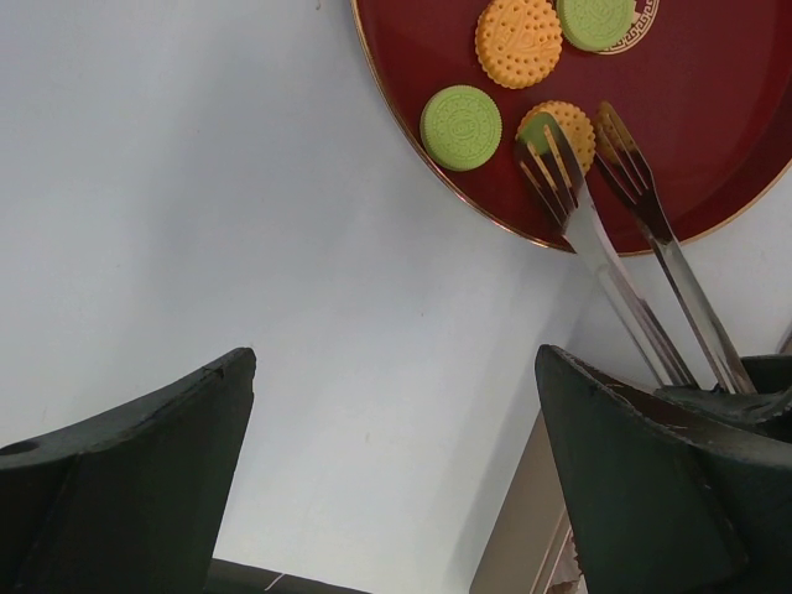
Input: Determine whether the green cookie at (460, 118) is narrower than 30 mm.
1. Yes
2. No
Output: 2. No
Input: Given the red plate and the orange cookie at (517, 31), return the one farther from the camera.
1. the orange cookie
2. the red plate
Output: 2. the red plate
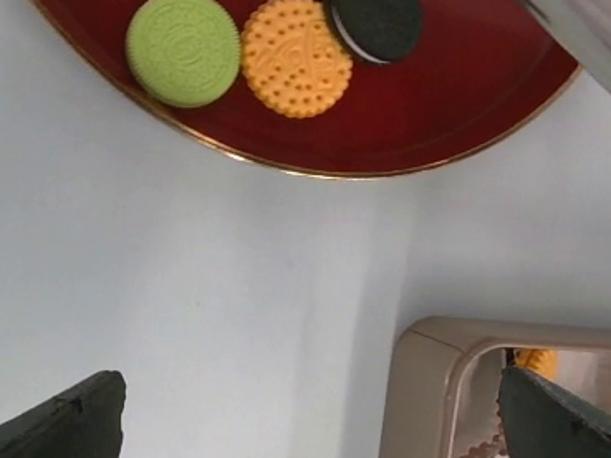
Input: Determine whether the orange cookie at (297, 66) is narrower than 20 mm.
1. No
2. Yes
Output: 1. No
